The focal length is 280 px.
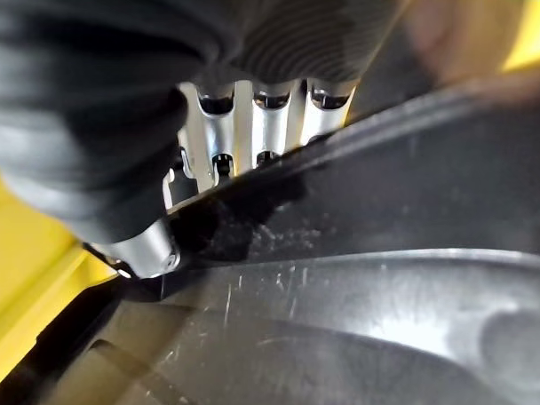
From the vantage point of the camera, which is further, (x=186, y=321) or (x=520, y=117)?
(x=186, y=321)

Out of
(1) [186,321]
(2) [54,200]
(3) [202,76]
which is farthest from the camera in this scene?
(1) [186,321]

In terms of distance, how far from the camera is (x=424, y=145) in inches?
3.42

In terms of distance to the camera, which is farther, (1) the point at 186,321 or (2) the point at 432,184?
(1) the point at 186,321

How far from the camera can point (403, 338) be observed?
83 millimetres

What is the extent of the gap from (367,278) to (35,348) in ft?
0.537

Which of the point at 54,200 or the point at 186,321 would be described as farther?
the point at 186,321

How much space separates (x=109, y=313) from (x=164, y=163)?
123 millimetres

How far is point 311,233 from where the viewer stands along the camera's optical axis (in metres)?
0.101

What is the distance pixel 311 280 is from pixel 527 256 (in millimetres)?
63

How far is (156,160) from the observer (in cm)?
6.9

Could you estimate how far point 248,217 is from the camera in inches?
4.05

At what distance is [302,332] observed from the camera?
0.304 ft

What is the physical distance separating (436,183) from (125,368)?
0.472 feet

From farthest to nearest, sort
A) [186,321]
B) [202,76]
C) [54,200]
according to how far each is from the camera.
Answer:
1. [186,321]
2. [202,76]
3. [54,200]

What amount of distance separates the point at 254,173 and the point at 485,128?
0.068 m

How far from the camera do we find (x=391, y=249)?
0.097 metres

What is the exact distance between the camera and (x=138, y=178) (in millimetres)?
68

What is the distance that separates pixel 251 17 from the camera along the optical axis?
2.55 inches

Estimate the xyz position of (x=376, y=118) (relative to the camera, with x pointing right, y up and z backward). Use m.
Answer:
(0.032, 0.025, -0.088)

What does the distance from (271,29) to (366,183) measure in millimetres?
52

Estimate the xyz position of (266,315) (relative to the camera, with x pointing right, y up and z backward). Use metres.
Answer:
(-0.002, -0.041, -0.101)

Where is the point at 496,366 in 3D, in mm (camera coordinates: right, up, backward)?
(57, -42, -72)
